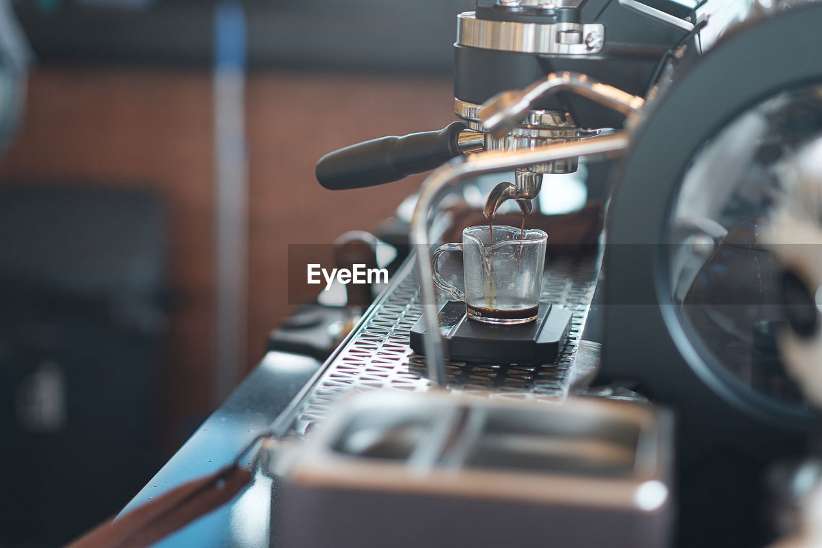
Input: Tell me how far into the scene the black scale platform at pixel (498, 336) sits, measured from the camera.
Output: Close to 0.928 m.
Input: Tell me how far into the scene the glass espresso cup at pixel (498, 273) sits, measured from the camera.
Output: Close to 0.956 m.
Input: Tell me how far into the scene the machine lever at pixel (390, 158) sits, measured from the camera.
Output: Close to 0.975 m.
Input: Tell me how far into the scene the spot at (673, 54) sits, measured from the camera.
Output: Close to 0.891 m.
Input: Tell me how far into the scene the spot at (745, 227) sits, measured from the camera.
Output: Close to 0.917 m.
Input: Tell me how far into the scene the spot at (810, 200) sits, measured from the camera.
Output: Close to 0.773 m.
